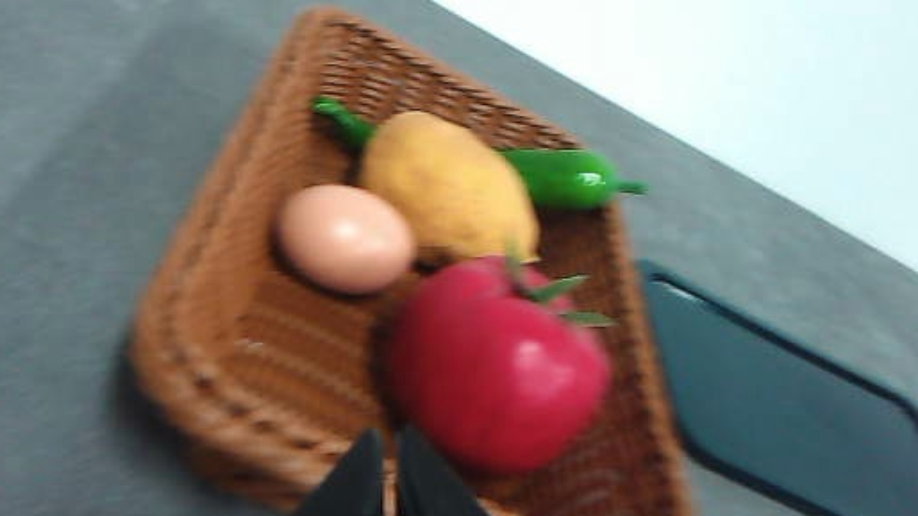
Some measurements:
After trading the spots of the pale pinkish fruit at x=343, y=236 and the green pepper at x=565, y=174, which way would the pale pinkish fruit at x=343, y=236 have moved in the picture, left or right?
Right
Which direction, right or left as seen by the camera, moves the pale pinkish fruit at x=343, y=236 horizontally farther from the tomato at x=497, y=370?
Left
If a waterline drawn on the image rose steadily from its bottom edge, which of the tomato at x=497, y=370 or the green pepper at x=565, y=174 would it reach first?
The tomato
